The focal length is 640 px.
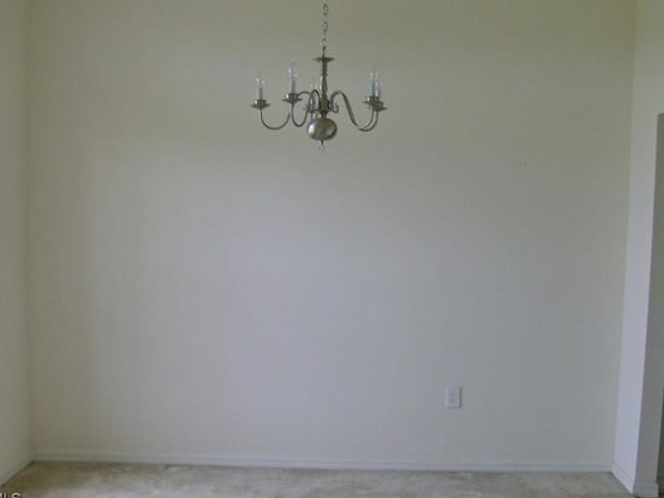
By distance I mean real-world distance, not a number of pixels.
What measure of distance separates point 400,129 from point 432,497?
7.33 ft

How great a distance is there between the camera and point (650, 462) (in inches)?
149

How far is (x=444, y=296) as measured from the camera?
4064mm

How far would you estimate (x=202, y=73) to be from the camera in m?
4.03

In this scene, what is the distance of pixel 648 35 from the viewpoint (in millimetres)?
3781

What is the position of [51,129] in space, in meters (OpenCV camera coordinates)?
(-1.77, -0.75, 4.06)

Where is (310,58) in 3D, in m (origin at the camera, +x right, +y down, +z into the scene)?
(-0.13, -1.19, 4.01)

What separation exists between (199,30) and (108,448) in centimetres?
274

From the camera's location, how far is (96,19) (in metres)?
4.02

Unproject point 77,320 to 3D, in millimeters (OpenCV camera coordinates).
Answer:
(-1638, 462, 4141)

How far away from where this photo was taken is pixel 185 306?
4121 millimetres

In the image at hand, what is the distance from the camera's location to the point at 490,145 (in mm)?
4005

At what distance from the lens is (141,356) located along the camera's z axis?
415cm

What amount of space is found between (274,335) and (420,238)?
1120mm

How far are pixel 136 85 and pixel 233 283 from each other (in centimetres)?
138

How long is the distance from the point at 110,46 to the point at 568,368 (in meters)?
3.55

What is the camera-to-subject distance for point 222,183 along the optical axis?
4053 millimetres

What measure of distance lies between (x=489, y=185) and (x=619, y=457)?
1895 mm
